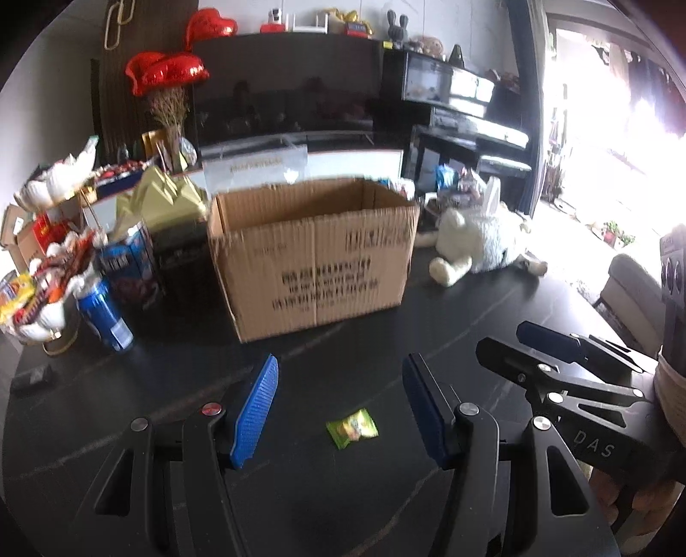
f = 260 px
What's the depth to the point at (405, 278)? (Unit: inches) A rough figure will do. Close to 14 in.
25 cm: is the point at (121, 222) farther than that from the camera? Yes.
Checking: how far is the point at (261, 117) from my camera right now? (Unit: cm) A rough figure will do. Roughly 127 cm from the viewpoint.
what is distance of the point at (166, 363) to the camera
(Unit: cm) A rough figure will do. 28 cm, roughly.
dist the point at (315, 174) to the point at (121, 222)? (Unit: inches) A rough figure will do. approx 46 in
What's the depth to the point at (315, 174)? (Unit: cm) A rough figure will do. It's roughly 135 cm from the lens.
